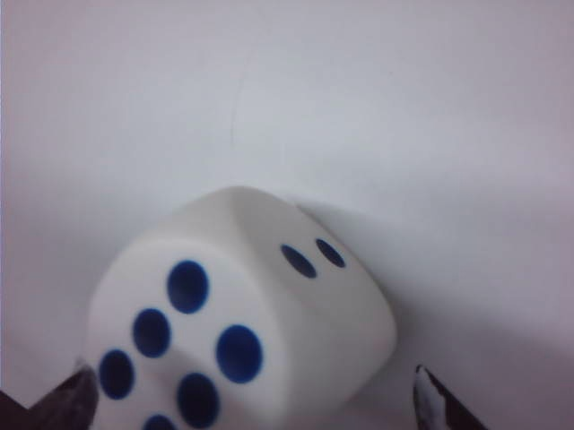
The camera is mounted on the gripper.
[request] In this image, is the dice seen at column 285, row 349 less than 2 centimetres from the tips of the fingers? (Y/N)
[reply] Y
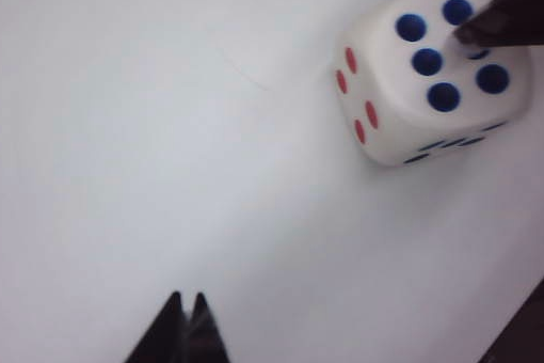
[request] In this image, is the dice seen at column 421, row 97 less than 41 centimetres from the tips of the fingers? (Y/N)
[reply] Y
